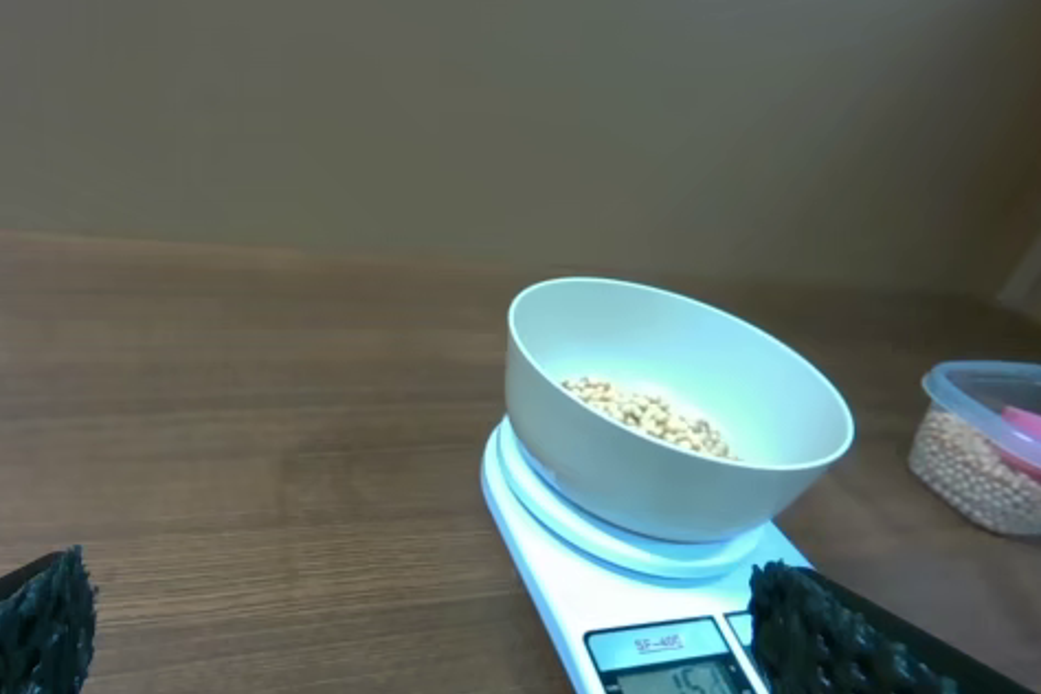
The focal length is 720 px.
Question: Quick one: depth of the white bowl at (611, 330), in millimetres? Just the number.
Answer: 419

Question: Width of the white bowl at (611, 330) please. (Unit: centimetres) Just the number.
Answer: 13.6

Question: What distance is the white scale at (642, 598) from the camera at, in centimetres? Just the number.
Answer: 31.2

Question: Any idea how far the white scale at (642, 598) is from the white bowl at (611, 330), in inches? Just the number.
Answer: 6.3

